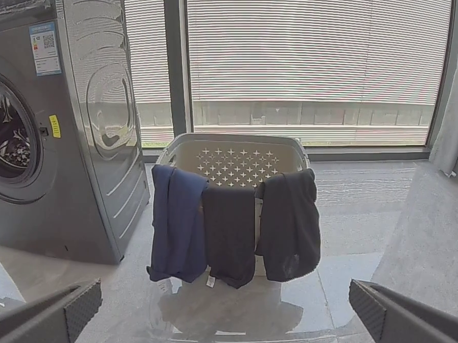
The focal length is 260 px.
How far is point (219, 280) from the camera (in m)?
0.729
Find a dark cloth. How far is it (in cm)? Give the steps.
Location: (291, 219)
Opposite edges: (259, 228), (318, 223)
Apparent size = √((318 − 259)² + (228 − 223)²) = 59 px
True size ≈ 13.6 cm
Distance from the camera = focal length × true size / apparent size = 260 × 13.6 / 59 = 59.9 cm
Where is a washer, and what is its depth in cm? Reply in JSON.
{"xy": [28, 118], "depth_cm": 56.4}
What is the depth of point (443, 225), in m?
0.842
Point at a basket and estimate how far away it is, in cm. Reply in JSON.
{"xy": [229, 159], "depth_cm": 84.8}
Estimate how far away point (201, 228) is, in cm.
60.8
